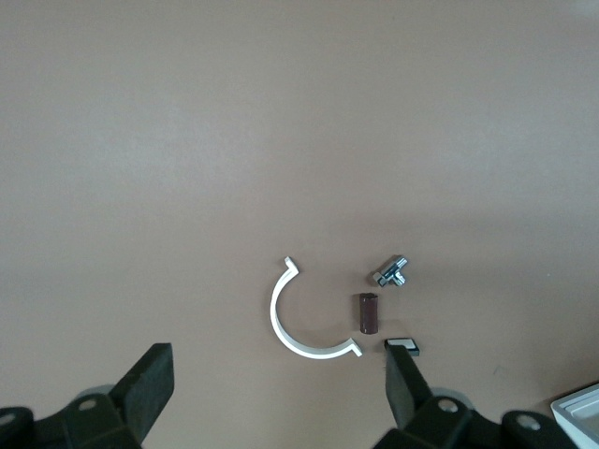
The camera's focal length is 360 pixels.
**Question:** Distance between pixel (67, 414) and pixel (436, 177) please
Give it in cm.
**Answer:** Around 57 cm

**Question:** Could you work out the distance between pixel (398, 163) and pixel (369, 209)? Give it in cm.
**Answer:** Around 9 cm

**Question:** Are the camera and pixel (436, 177) separated by more than 140 cm? (Y/N)
**Answer:** N

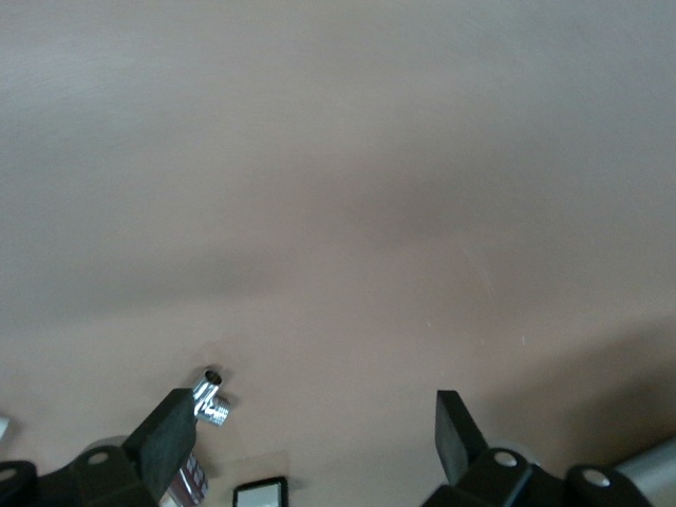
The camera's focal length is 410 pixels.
**Question:** Distance between pixel (559, 45) and pixel (609, 275) please
Give it in cm.
**Answer:** Around 18 cm

**Question:** Could you work out the distance between pixel (299, 483) and pixel (349, 264)? Give it in cm.
**Answer:** Around 24 cm

**Question:** Are the camera and pixel (559, 45) separated by more than 10 cm? (Y/N)
**Answer:** Y

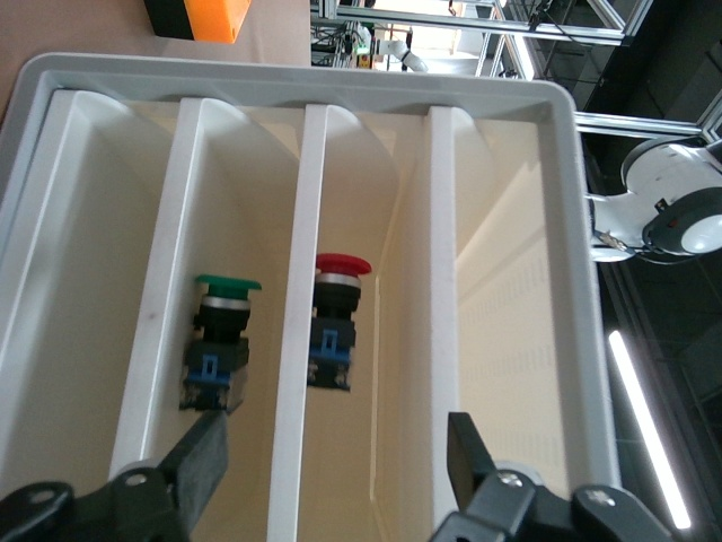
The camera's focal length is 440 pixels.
**Question:** Distance between pixel (155, 454) and pixel (596, 506) please
Give it in cm.
**Answer:** Around 18 cm

**Question:** Could you work out the distance between pixel (52, 202) and pixel (52, 477)? Give it in cm.
**Answer:** Around 14 cm

**Question:** Are the camera and pixel (155, 454) separated by more than 34 cm? (Y/N)
**Answer:** N

